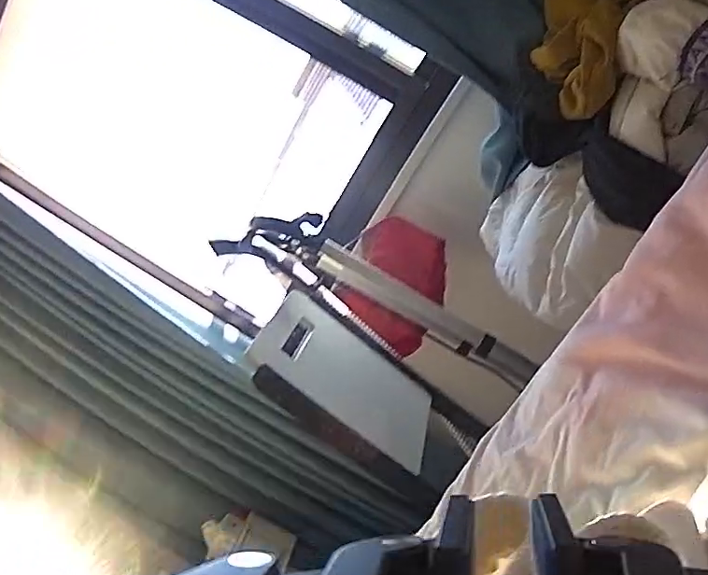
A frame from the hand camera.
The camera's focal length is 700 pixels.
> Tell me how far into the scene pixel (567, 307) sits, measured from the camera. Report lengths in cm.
Approximately 103.2 cm.
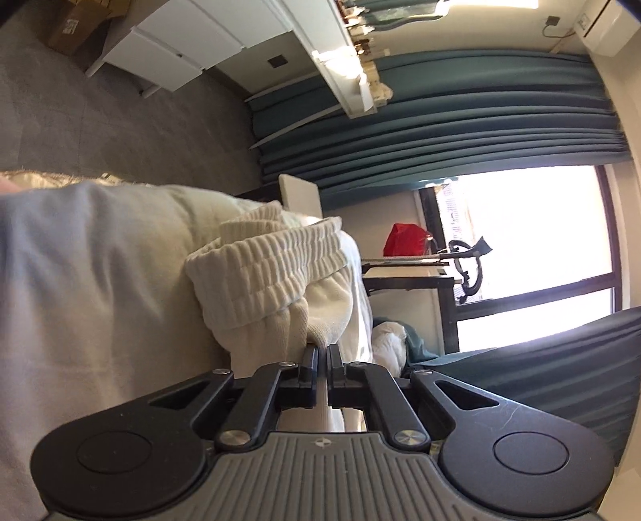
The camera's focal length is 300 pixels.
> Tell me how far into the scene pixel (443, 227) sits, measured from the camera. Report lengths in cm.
Approximately 179.5 cm.
